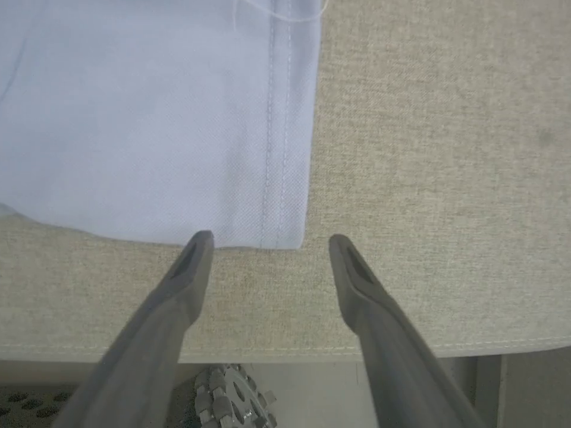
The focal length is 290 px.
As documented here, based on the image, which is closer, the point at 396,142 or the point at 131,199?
the point at 131,199

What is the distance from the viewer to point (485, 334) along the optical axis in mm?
156

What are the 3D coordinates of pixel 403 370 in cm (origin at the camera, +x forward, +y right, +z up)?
(6.3, 2.4, -3.2)

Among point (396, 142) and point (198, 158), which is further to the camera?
point (396, 142)

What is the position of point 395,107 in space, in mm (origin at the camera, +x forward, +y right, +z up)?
(147, 53, 52)

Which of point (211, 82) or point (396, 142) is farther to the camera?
point (396, 142)

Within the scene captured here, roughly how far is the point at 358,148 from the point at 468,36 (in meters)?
0.078

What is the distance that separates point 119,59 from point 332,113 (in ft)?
0.317

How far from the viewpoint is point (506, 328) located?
0.156 m

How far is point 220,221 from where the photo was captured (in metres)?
0.130

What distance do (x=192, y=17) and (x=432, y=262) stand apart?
159 millimetres

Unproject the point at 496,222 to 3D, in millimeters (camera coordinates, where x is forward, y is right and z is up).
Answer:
(155, 105, -4)

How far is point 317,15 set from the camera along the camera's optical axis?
5.11 inches

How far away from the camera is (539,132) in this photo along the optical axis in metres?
0.159

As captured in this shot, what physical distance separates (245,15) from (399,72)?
7.7cm

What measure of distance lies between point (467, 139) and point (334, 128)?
6.9 cm

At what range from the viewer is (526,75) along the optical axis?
0.512 ft

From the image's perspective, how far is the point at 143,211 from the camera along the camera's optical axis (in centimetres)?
12.4

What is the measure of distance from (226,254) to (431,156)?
0.111m

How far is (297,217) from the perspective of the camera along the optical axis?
136 mm

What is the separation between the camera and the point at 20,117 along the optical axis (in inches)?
4.32
